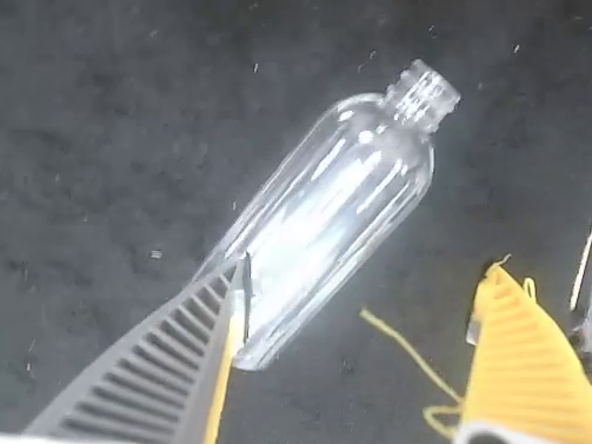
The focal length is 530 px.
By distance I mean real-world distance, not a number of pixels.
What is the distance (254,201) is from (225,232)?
18 millimetres

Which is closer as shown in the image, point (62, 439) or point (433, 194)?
point (62, 439)

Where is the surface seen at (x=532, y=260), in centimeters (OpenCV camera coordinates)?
(9.6, 1.6, 21.8)

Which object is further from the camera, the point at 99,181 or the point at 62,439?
the point at 99,181

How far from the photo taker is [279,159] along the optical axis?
19.2 centimetres

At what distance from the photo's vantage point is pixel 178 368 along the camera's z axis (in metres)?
0.10

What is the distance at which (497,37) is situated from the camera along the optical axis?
0.576 feet

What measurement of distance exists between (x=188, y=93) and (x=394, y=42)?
71mm

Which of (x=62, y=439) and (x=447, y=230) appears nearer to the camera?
(x=62, y=439)

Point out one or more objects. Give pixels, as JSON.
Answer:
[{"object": "uncapped clear bottle", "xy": [336, 212]}]

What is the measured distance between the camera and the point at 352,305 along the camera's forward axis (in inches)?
8.83

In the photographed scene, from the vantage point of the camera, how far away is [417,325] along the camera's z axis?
0.756 feet

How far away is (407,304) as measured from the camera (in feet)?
0.74

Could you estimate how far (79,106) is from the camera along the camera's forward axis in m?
0.18

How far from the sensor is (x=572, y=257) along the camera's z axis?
0.713ft

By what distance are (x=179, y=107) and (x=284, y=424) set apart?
15.5 centimetres

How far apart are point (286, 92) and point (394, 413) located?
0.525 feet

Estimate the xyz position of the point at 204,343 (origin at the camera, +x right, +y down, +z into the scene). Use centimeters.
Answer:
(-1.7, 2.3, 10.3)
